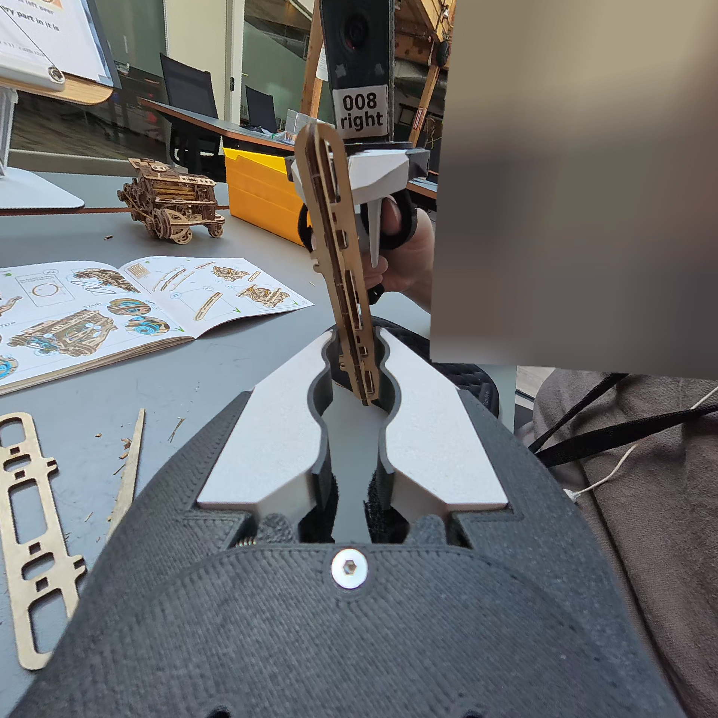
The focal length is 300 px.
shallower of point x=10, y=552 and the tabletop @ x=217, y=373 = Point x=10, y=552.
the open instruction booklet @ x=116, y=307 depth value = 0.251 metres.
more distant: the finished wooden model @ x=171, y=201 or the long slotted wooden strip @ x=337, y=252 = The finished wooden model.
